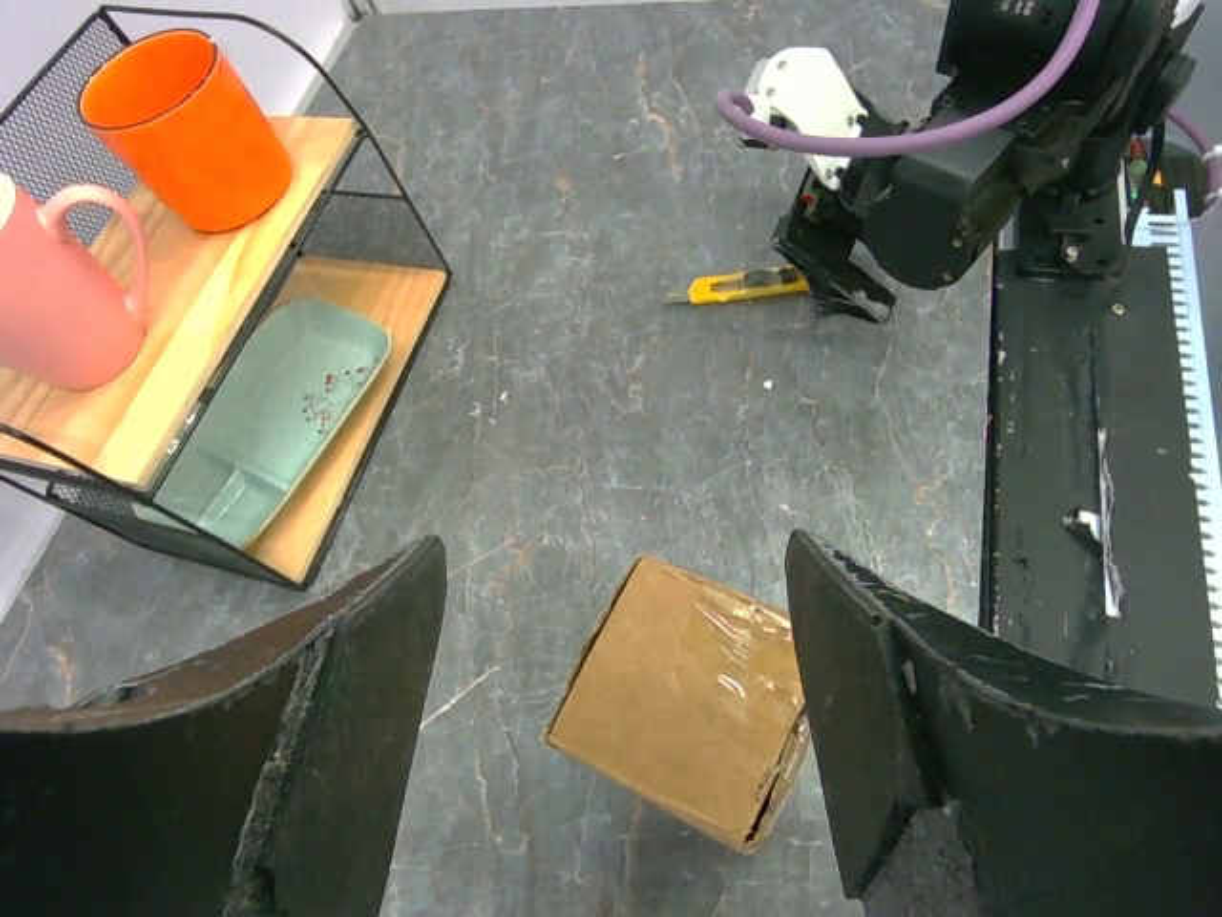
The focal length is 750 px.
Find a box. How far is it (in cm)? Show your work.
Location: (680, 705)
Edges: (648, 798), (748, 599)
Size in pixels = √((748 - 648)² + (798 - 599)²) = 223 px
Real size ≈ 6.9 cm
Distance from the camera = focal length × real size / size in pixels = 750 × 6.9 / 223 = 23.2 cm
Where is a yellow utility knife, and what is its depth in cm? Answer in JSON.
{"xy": [753, 285], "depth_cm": 58.3}
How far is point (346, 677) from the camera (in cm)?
10.8
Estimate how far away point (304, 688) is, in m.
0.10
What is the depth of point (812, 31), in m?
0.72
